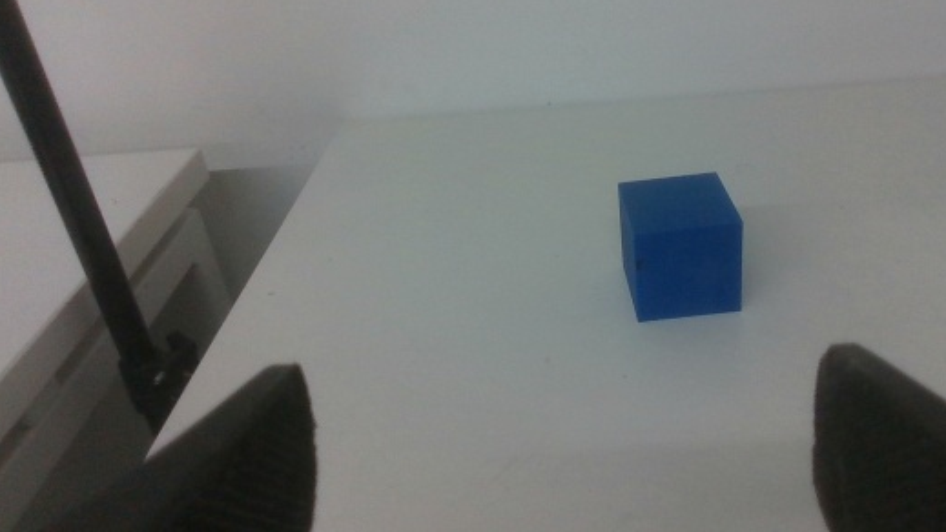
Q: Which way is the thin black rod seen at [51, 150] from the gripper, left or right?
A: Left
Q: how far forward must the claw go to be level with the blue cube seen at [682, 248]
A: 0.243 m
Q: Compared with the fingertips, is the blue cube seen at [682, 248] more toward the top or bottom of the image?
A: Top
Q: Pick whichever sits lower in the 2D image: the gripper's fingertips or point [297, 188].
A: The gripper's fingertips
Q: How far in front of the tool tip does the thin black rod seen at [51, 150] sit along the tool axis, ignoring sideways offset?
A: 0.320 m
